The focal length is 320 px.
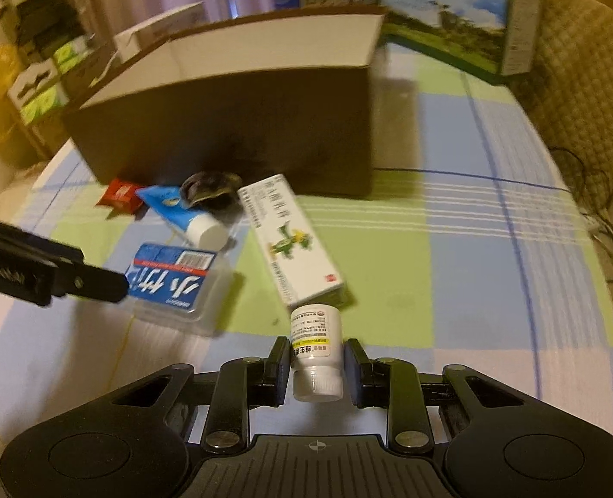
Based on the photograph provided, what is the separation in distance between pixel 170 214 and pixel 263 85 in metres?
0.14

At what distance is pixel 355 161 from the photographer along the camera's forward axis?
0.810ft

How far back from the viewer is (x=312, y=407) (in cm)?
17.5

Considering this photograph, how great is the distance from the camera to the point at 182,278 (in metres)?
0.21

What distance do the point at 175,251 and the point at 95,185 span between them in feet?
0.86

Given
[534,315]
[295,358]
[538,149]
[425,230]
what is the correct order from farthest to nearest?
[538,149], [425,230], [534,315], [295,358]

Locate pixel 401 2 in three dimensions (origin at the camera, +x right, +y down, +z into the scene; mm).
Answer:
(163, -446, 438)

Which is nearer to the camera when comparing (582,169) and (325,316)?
(325,316)

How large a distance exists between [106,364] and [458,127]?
423 millimetres

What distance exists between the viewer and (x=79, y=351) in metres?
0.22

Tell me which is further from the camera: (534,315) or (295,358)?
(534,315)

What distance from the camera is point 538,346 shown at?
0.17 metres

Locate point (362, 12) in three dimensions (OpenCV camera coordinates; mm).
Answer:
(67, -305, 329)

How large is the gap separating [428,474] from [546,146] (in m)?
0.80

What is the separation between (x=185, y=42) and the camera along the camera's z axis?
410mm

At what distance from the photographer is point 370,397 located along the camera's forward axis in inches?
3.57

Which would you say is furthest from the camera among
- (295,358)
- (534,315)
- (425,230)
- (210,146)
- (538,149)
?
(538,149)

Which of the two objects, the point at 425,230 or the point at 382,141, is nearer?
the point at 425,230

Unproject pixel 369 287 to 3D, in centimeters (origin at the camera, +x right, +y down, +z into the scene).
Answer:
(4.4, 2.7, 22.2)

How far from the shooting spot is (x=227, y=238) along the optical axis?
258 millimetres

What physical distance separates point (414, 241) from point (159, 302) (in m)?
0.19

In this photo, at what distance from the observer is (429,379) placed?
0.272ft

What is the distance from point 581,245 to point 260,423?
0.30 metres
